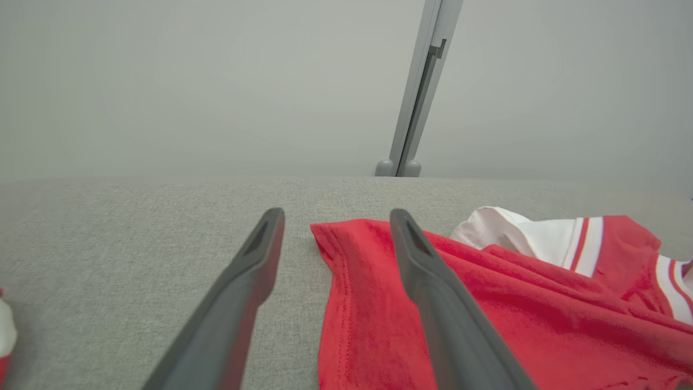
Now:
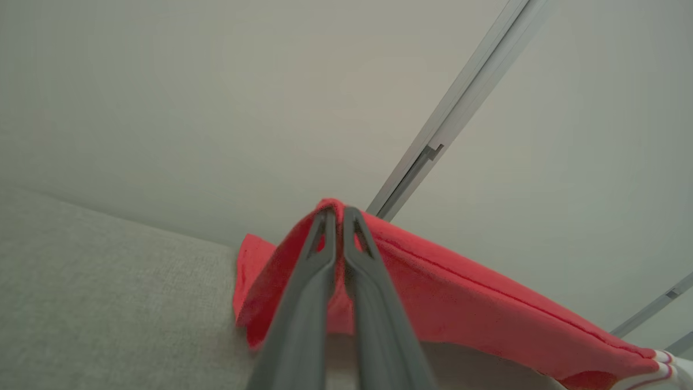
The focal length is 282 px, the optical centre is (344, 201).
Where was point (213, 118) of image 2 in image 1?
[242, 96]
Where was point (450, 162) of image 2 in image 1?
[460, 52]
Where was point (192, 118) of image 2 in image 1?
[227, 102]
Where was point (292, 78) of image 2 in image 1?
[286, 35]
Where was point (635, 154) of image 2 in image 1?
out of view
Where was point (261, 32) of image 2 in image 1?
[248, 6]
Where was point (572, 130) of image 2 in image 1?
out of view
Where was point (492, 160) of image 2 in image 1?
[503, 33]
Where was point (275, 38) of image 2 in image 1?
[260, 6]
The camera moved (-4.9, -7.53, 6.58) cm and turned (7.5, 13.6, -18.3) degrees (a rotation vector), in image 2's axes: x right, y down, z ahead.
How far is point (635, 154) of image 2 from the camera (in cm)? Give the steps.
Match in image 1: out of view, so can't triangulate
Depth ≈ 57.3 cm
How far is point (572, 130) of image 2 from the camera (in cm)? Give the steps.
Match in image 1: out of view, so can't triangulate
Depth ≈ 53.0 cm
